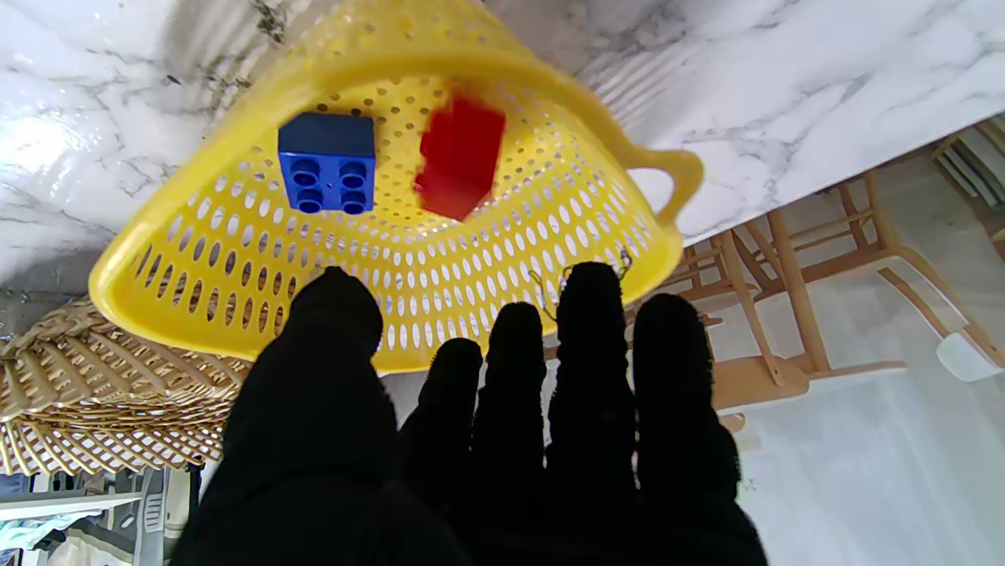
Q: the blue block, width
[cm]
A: 3.0 cm
